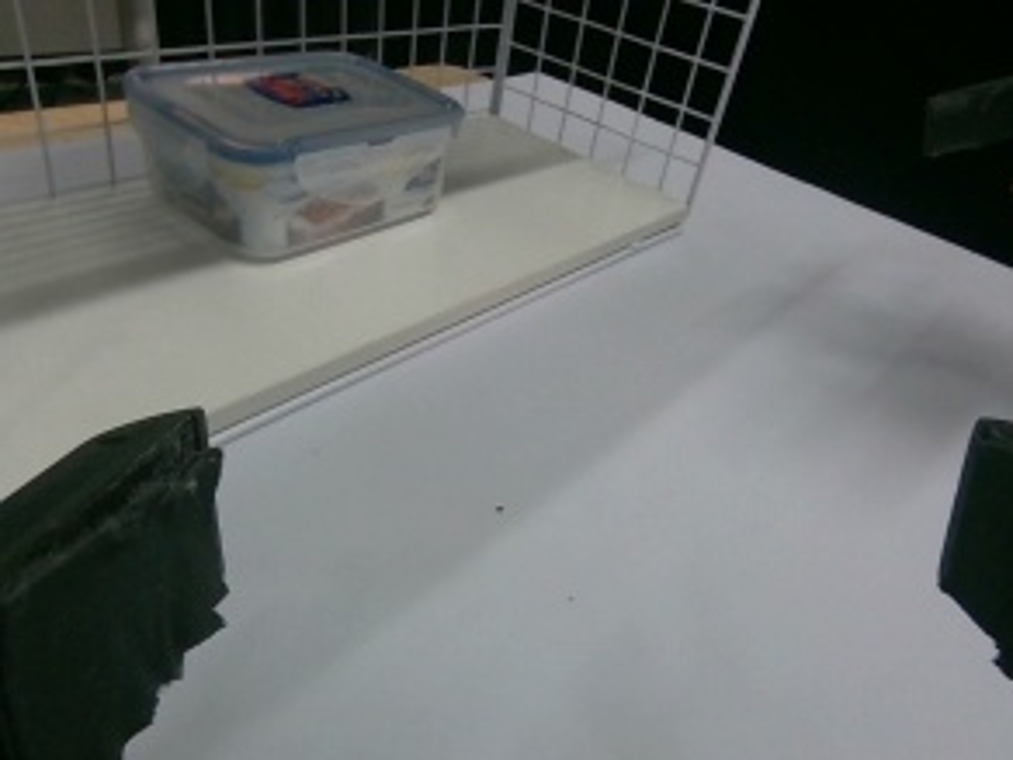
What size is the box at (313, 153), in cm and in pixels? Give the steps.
Real size: about 12.3 cm
Edges: (150, 167), (447, 142)
Apparent size = sqrt((447 - 150)^2 + (167 - 142)^2) = 298 px
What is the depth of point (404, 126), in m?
0.31
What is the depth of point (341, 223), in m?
0.32
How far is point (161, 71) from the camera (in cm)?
30.5
